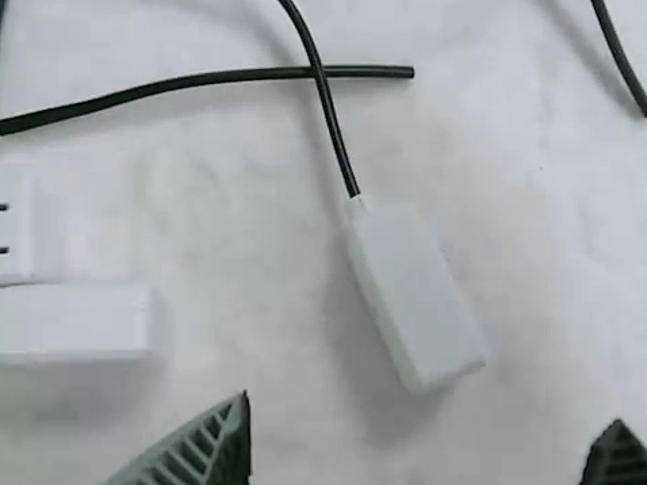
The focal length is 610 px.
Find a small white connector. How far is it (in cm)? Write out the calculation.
Position in the image: (94, 321)
Edges: (54, 285), (57, 362)
Apparent size = sqrt((57 - 54)^2 + (362 - 285)^2) = 77 px
Physical size ≈ 1.9 cm
Distance from the camera = focal length * physical size / apparent size = 610 * 1.9 / 77 = 15.1 cm
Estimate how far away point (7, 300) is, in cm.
15.1
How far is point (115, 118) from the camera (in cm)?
17.6
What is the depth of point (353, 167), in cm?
17.0
